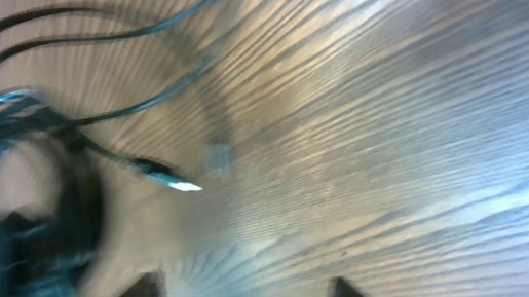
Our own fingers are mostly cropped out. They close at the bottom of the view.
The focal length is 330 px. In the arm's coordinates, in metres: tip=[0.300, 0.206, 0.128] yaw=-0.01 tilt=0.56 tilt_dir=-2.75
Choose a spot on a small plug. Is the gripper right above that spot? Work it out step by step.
Small plug: pixel (158, 173)
Where the gripper would land: (374, 106)
Error right in the picture ~ -0.195 m
Error up in the picture ~ -0.125 m
Picture right, in the arm's axes = (cos(yaw), sin(yaw)) = (cos(-0.01), sin(-0.01)) = (1.000, -0.010)
Picture up, in the arm's axes = (-sin(yaw), cos(yaw)) = (0.010, 1.000)
Move = error right * picture right + error up * picture up = -0.195 * (1.000, -0.010) + (-0.125) * (0.010, 1.000) = (-0.196, -0.123) m
Target = tip + move = (0.300, 0.206) + (-0.196, -0.123) = (0.104, 0.083) m
Length of the move = sqrt((-0.196)**2 + (-0.123)**2) = 0.231 m
Lined up (within 0.02 m)? 0.231 >= 0.02, so no
